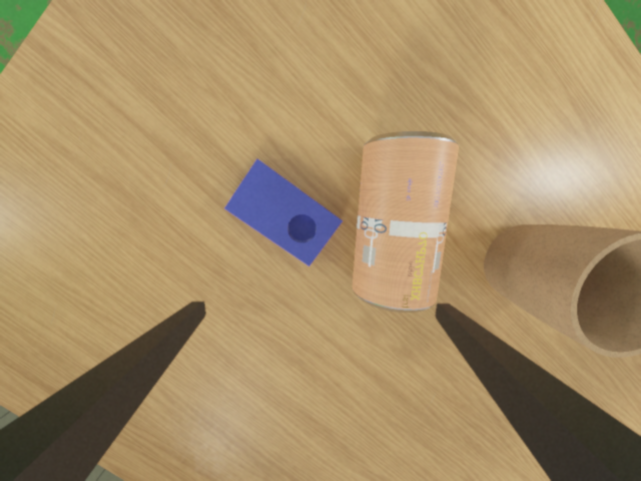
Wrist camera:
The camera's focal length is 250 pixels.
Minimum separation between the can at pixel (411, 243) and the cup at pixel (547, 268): 2.4 in
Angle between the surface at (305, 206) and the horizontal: 0 degrees
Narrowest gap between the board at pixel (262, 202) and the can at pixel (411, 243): 0.6 in
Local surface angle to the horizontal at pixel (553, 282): 89 degrees
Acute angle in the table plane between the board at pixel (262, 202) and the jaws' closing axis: 35 degrees
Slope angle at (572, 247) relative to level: 89 degrees
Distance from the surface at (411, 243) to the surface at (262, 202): 4.7 in
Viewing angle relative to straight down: 11 degrees
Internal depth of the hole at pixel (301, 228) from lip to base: 0.4 in
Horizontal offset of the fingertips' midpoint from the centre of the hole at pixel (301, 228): 0.9 in
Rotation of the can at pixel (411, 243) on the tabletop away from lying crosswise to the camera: 87 degrees
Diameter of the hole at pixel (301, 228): 1.0 in
